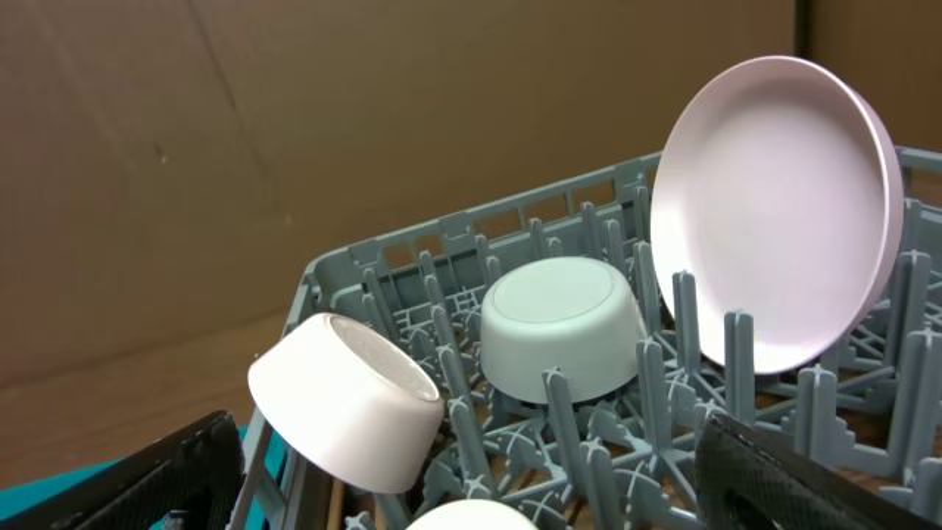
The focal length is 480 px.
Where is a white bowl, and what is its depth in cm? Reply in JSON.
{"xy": [561, 315], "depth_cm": 28.4}
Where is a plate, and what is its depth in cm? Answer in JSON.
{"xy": [776, 205], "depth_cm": 28.9}
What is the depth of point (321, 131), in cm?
54.5
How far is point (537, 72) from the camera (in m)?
0.55
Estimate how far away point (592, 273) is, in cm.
31.4
